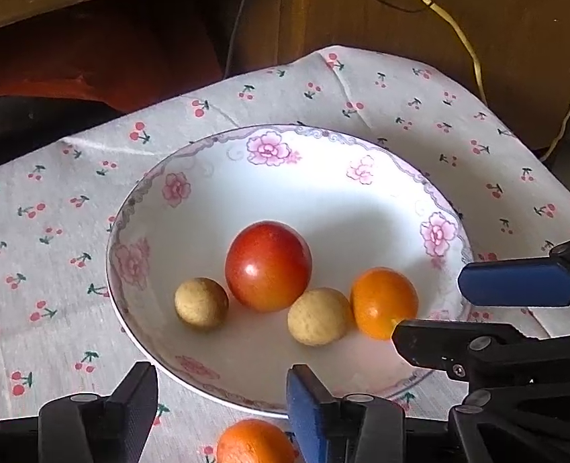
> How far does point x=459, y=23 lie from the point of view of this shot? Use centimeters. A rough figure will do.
roughly 43 centimeters
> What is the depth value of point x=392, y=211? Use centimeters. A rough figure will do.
roughly 29 centimeters
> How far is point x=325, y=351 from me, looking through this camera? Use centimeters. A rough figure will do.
roughly 23 centimeters
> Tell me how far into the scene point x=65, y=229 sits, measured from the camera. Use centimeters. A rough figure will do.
roughly 28 centimeters
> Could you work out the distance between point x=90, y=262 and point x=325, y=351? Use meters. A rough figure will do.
roughly 0.14 meters
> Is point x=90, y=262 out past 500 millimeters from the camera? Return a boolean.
false
